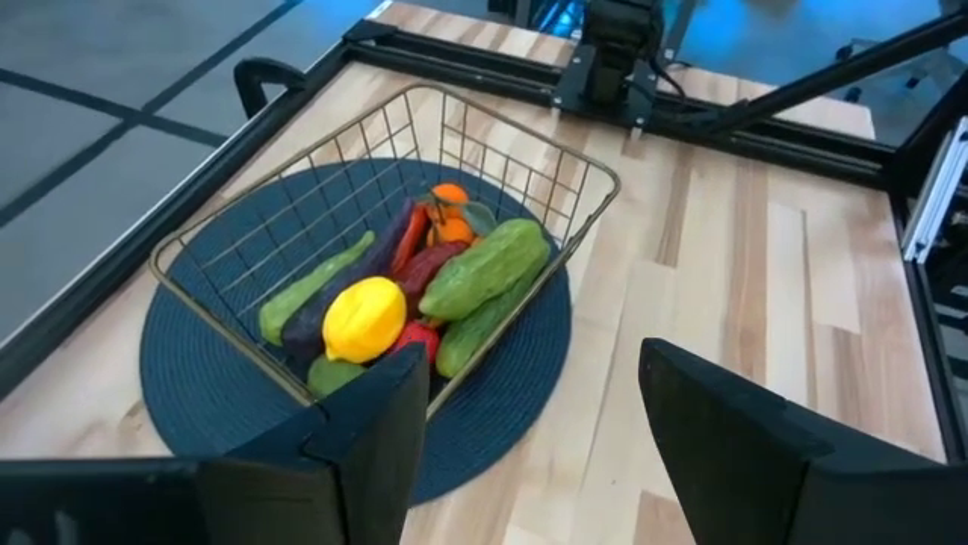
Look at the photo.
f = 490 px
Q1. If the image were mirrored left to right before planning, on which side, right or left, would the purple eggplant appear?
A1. right

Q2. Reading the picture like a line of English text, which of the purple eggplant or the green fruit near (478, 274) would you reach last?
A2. the green fruit

